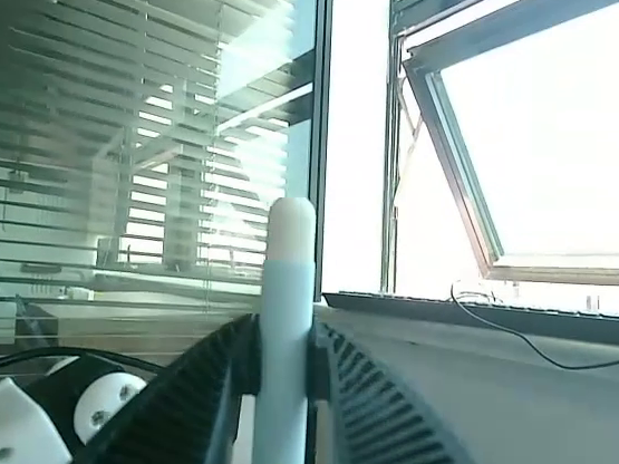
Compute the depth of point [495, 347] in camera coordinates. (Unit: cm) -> 52.3
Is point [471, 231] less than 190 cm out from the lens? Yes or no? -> yes
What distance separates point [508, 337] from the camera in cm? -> 51.1
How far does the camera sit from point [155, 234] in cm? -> 77.2
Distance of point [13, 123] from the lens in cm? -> 69.0
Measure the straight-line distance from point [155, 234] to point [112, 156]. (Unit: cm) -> 13.1
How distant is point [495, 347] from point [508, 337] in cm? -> 1.9
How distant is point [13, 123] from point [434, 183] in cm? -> 70.7
